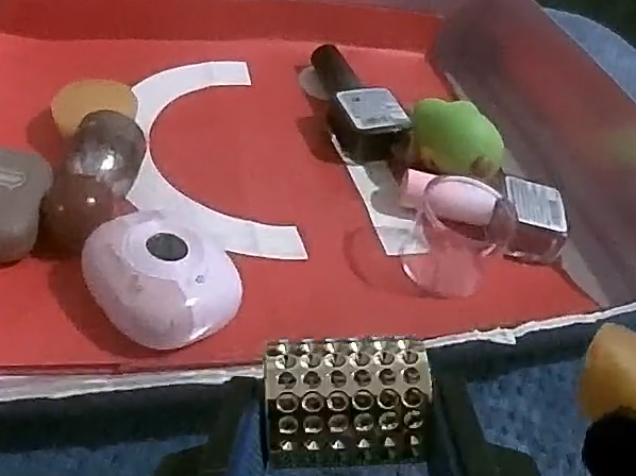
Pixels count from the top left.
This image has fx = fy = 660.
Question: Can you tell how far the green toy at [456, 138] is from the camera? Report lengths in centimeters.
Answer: It's about 28.5 cm away.

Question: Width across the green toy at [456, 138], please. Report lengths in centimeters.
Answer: Something like 4.1 cm.

